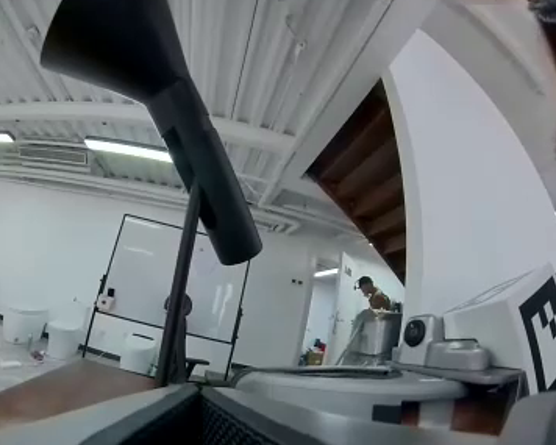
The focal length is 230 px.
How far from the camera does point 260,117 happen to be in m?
2.39

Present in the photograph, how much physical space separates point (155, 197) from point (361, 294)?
3.59 m

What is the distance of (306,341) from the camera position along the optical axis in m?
3.89

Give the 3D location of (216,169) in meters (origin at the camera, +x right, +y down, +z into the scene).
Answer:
(-0.049, -0.046, 0.194)

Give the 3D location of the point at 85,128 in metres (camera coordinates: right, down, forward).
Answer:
(-2.349, -1.384, 2.367)

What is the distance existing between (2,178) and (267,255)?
16.666 feet

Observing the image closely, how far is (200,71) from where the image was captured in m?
1.86

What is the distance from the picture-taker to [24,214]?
7.982ft

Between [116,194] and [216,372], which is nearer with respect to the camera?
[216,372]

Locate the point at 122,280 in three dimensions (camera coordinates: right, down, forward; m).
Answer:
(-1.226, 0.436, 1.558)

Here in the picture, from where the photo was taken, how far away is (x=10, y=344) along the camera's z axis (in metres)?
1.31

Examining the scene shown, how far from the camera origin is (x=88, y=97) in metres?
1.96

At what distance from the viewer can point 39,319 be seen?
1.85m

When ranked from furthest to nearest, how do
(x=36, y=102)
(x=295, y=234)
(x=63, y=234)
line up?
(x=295, y=234), (x=63, y=234), (x=36, y=102)

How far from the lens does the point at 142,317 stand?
60.27 inches

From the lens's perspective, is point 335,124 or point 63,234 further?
point 63,234

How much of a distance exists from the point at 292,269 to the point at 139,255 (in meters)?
2.70

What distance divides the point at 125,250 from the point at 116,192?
83.24 inches

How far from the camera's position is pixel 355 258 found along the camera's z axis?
446.2cm

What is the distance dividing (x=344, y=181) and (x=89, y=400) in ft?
9.41

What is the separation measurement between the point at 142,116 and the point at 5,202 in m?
3.22

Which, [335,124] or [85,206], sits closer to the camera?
[335,124]

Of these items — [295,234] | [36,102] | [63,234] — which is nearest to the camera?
[36,102]
